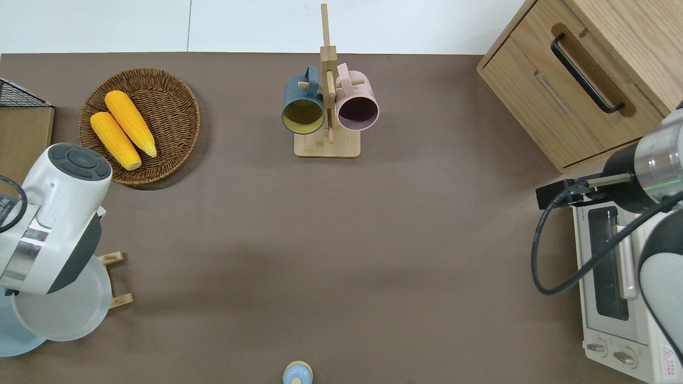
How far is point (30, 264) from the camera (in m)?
0.395
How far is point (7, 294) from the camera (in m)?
0.612
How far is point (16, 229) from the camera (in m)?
0.390
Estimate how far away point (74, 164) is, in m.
0.441
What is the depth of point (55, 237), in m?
0.410
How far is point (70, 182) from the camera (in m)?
0.431
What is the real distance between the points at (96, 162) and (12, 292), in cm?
35.2
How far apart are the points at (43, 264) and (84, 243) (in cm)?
4.4
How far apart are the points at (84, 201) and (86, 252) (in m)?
0.061
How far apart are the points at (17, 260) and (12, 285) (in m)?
0.036
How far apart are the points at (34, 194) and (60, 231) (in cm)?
7.3
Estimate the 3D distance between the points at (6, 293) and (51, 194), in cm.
33.7
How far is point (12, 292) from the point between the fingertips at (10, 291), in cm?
1.0
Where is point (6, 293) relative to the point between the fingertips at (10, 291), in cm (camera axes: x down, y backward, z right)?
0.0, 1.4, 0.5
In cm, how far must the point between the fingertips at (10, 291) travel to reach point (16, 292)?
2.0
